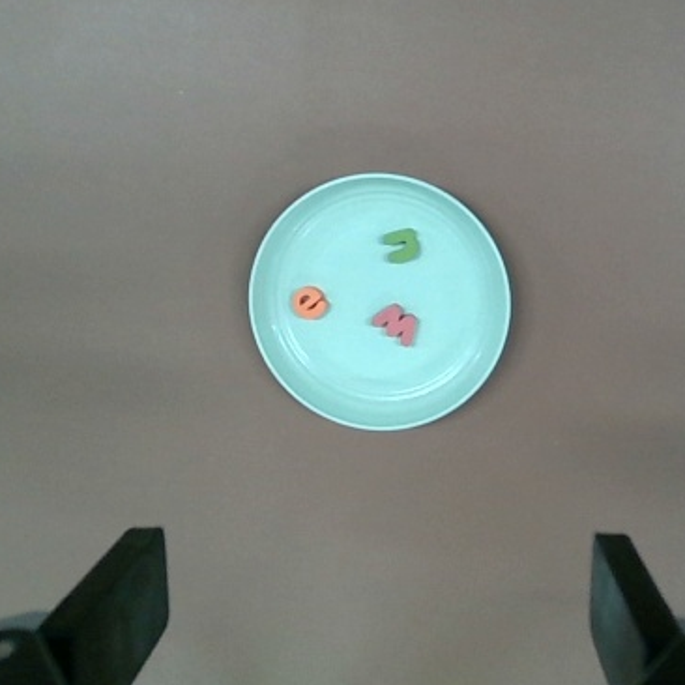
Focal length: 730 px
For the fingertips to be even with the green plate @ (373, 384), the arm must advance 41.2 centimeters.
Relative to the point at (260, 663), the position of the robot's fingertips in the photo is higher.
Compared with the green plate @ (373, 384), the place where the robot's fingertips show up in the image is lower.
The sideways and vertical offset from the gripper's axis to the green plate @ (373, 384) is 3.3 centimeters left and 6.8 centimeters down.
